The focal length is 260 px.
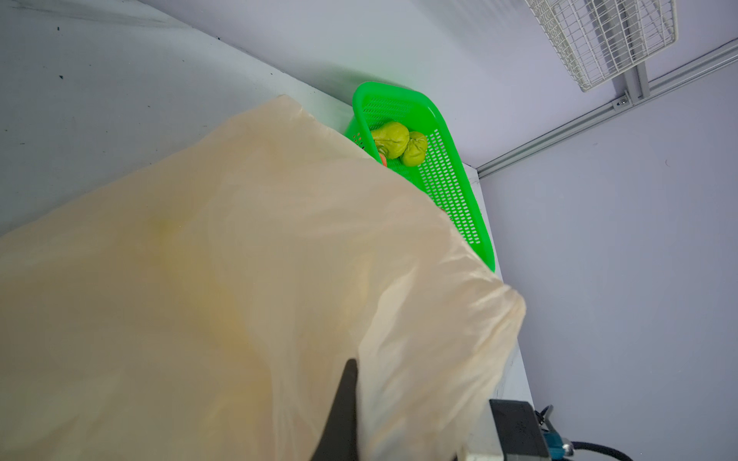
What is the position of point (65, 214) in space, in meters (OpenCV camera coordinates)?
(-0.257, -0.010, 0.225)

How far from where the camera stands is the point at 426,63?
0.478m

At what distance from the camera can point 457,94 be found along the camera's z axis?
0.560 metres

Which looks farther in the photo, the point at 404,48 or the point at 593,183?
the point at 593,183

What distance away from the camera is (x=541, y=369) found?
28.40 inches

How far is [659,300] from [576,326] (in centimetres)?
16.7

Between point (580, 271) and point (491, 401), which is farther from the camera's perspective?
point (580, 271)

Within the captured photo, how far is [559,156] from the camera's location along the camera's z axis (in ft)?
2.400

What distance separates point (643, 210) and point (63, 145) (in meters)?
0.996

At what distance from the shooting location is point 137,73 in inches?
11.58

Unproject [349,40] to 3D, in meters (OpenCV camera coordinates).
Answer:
(-0.021, -0.282, 0.420)

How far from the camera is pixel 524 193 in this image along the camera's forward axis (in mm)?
788

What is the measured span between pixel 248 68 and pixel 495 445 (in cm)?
48.5

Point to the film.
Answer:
[239, 279]

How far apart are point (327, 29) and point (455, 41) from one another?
0.219 meters

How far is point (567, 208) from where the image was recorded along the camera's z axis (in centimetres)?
70.8

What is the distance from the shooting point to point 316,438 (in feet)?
0.479

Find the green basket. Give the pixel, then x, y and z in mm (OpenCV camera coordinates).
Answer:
(451, 179), at (189, -94, 554)

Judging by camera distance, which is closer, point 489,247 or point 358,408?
point 358,408
